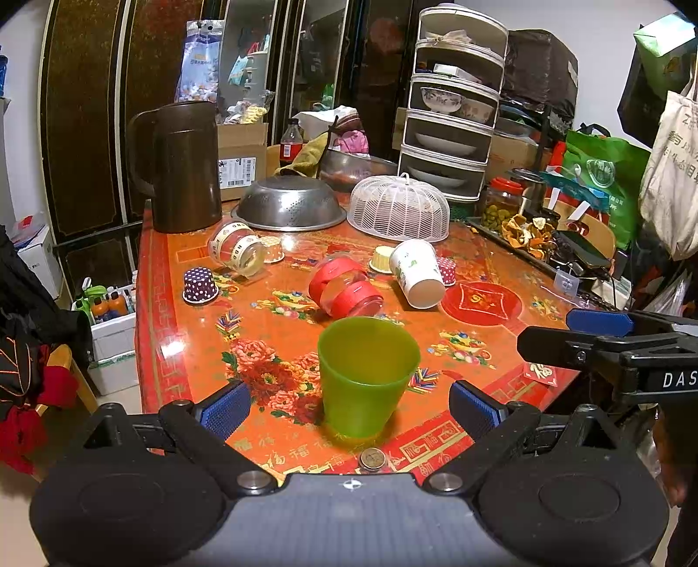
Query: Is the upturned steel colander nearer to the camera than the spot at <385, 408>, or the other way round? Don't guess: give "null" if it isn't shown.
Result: The spot at <385, 408> is nearer the lens.
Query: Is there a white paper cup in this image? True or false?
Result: true
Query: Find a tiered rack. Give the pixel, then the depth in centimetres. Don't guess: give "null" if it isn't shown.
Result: <454, 109>, 62 cm
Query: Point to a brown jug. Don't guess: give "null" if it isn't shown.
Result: <183, 166>
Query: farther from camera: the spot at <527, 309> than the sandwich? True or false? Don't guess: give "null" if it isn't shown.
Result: null
